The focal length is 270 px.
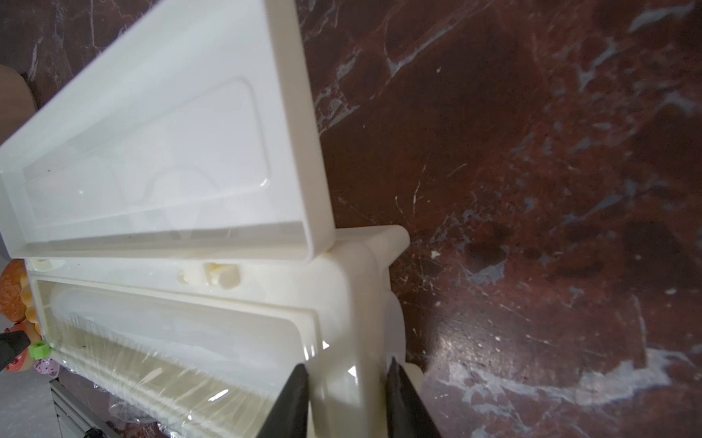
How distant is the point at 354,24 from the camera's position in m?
0.143

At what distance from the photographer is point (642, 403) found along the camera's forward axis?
110 mm

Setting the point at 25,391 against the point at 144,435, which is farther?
the point at 25,391

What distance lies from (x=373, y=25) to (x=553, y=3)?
0.247ft

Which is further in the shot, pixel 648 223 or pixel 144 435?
pixel 144 435

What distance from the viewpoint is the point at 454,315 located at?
0.140m

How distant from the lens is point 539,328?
0.404ft

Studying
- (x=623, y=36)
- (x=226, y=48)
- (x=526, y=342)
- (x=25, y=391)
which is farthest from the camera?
(x=25, y=391)

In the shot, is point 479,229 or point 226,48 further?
point 479,229

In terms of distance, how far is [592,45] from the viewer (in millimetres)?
103

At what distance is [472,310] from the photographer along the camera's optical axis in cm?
13.6

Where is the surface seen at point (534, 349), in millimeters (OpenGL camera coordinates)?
(85, -56, -126)

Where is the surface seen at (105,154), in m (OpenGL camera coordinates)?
(-0.102, 0.025, -0.110)

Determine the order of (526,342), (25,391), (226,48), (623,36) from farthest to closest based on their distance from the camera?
(25,391)
(526,342)
(623,36)
(226,48)

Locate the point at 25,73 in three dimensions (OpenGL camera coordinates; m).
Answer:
(-0.463, 0.193, -0.376)

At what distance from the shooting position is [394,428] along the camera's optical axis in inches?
2.80

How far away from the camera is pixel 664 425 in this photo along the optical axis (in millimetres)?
108

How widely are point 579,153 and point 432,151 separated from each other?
0.057 meters

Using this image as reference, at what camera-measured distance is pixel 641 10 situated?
96 mm

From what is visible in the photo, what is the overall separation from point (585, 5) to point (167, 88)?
149 millimetres

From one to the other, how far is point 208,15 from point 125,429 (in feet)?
1.841

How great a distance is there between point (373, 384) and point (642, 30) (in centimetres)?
14.4

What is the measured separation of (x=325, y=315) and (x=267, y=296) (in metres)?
0.021
